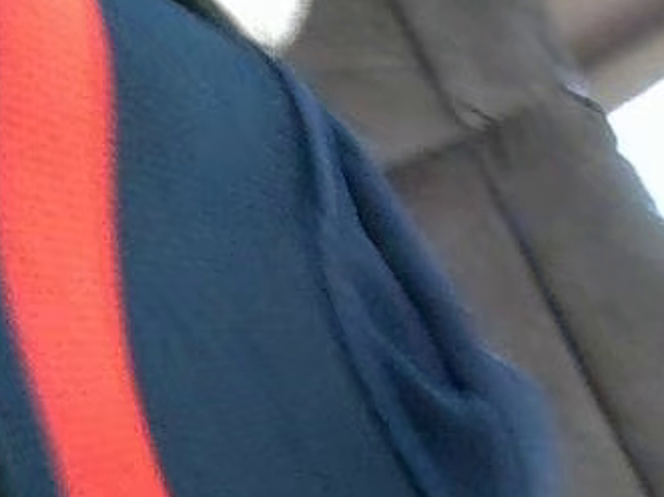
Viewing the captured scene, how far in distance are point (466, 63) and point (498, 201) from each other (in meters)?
0.165

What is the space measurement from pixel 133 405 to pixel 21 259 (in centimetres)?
1.5

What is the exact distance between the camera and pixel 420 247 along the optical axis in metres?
0.153

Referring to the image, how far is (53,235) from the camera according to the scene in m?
0.070

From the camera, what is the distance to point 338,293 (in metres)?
0.119

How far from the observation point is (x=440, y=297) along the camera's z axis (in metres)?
0.141

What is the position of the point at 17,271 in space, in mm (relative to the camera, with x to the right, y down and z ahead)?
(-25, 2, 65)

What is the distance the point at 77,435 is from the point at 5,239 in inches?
0.67

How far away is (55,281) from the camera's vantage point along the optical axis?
68 millimetres

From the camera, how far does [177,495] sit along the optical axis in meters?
0.073

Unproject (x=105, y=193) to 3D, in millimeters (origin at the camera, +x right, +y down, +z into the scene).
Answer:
(-22, -5, 80)

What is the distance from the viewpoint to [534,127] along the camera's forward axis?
3.091ft

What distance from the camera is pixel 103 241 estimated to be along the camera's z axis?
77 mm

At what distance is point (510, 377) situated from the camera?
0.145 m

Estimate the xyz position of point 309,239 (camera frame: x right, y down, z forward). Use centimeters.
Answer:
(-0.3, -0.1, 12.2)
